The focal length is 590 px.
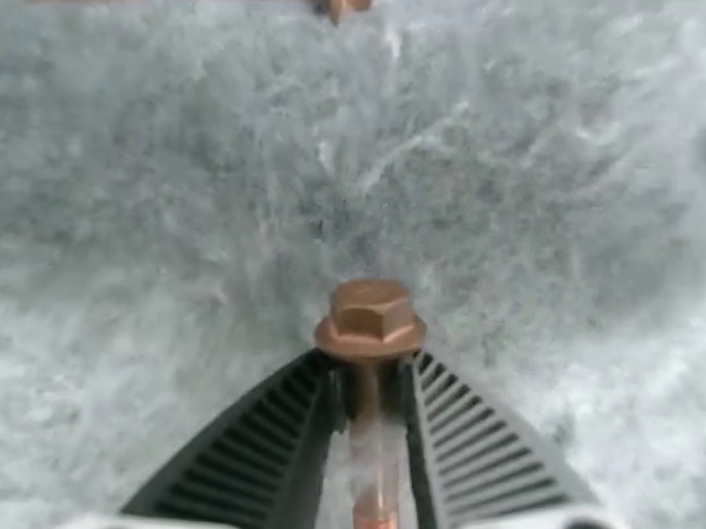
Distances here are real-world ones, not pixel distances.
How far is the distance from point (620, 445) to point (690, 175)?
0.248 feet

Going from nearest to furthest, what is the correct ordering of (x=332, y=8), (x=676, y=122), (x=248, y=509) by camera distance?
(x=248, y=509)
(x=332, y=8)
(x=676, y=122)

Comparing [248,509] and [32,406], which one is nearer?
[248,509]

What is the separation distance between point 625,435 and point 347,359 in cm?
9.9

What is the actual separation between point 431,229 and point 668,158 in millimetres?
63

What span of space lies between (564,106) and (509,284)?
4.5 centimetres

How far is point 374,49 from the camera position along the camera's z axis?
13.6 cm

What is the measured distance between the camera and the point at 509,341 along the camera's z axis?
15.4cm

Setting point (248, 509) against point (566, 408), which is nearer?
point (248, 509)

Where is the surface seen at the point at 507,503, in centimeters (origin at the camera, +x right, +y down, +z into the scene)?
(2.1, 3.2, 7.8)

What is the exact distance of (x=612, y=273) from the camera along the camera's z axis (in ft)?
0.503

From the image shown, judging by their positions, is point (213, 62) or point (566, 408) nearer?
point (213, 62)

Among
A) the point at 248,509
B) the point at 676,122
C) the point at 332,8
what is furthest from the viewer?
the point at 676,122

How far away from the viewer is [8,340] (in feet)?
0.464

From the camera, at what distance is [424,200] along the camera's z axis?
0.144m

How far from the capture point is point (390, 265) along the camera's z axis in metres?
0.146

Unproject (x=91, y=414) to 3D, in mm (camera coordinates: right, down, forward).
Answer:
(-63, 36, 147)

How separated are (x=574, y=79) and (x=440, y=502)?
107 millimetres

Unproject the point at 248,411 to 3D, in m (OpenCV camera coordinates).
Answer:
(-0.018, 0.025, 0.102)

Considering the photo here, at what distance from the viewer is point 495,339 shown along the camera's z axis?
0.504 feet

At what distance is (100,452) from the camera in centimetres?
14.9

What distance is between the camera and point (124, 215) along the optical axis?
0.138 metres

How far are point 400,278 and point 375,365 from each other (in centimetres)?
4.3
